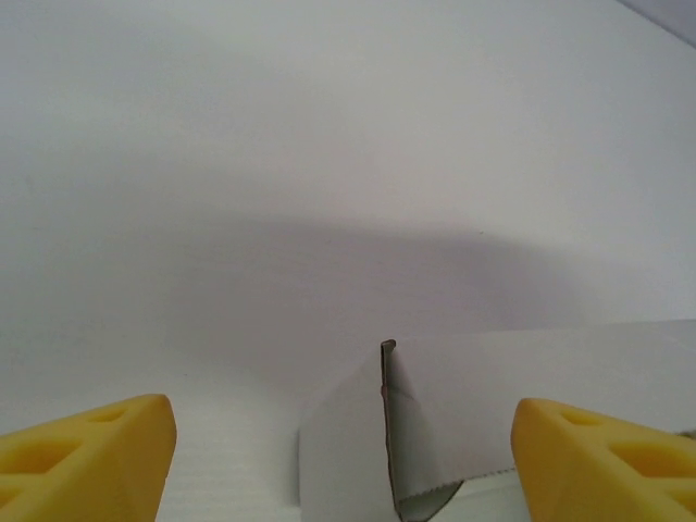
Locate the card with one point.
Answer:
(456, 402)

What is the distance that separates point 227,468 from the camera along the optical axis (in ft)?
0.58

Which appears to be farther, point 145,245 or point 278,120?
point 278,120

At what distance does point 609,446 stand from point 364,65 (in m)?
0.26

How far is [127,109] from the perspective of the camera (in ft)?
0.66

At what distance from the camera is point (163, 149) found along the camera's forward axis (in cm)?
20.3

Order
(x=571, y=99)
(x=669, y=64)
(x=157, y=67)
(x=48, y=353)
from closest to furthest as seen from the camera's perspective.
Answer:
(x=48, y=353) → (x=157, y=67) → (x=571, y=99) → (x=669, y=64)

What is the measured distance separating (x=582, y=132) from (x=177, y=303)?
360mm

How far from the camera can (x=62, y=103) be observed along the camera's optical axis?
188 millimetres

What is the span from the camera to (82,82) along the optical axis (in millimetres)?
195

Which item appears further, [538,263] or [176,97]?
[538,263]

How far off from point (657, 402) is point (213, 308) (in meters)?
0.17

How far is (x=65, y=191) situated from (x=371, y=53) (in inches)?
7.97

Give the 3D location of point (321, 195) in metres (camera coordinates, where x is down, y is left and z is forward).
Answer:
(-0.036, 0.013, 0.234)

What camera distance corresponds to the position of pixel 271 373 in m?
0.20

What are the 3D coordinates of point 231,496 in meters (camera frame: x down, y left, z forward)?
(0.097, 0.047, 0.174)

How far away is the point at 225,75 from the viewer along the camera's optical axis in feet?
0.75

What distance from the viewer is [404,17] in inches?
12.12
